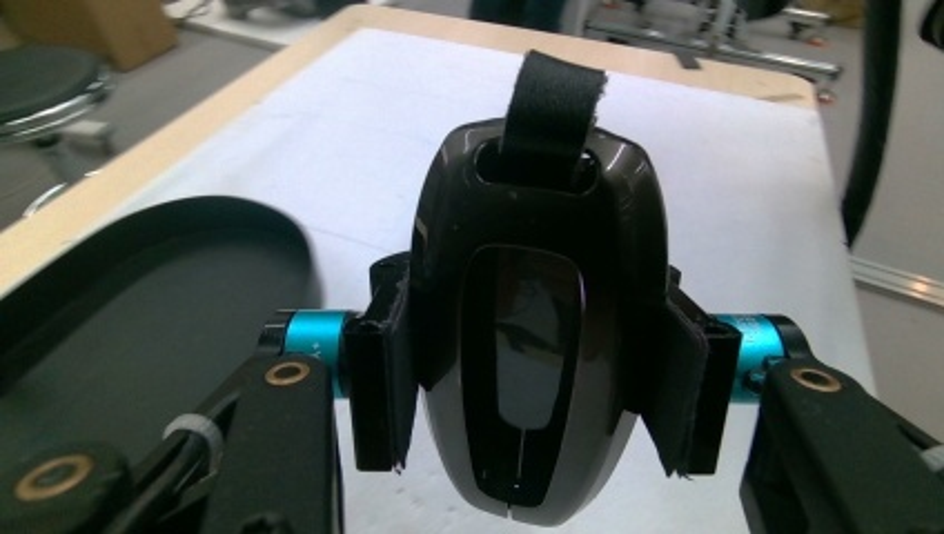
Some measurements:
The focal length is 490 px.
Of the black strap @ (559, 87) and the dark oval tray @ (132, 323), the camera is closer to the black strap.
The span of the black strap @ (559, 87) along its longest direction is 0.019 m.
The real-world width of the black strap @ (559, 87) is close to 0.012 m.
